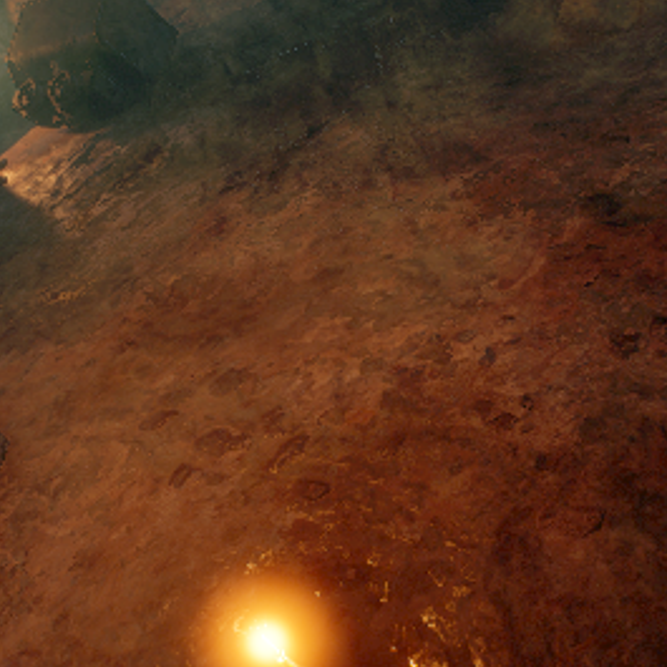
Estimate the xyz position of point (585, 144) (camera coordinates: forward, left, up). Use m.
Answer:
(4.62, -1.43, 1.07)

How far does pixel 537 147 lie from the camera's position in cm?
482

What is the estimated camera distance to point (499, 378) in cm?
343

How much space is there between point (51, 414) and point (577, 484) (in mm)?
3051

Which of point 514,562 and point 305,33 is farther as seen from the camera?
point 305,33

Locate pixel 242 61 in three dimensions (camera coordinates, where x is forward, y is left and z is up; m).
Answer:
(8.27, 0.93, 2.78)

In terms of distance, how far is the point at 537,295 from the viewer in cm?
375

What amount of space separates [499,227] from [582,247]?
0.53 metres

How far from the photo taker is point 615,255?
148 inches

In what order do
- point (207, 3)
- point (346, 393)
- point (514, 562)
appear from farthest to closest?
point (207, 3), point (346, 393), point (514, 562)

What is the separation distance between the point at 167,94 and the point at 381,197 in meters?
4.22

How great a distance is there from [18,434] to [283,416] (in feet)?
5.92

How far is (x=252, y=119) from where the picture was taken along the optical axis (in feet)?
23.1

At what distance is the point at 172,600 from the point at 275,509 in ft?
1.75

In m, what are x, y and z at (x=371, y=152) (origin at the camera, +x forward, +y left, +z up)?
(5.63, -0.26, 1.26)

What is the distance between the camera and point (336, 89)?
692 cm

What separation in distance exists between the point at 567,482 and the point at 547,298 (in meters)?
1.09

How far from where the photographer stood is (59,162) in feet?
27.4

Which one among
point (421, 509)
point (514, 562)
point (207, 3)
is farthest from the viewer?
point (207, 3)

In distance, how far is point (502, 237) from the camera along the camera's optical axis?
4.21 meters

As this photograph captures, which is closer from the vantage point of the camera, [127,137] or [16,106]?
[127,137]

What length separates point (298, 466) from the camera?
11.3ft

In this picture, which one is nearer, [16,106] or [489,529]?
[489,529]
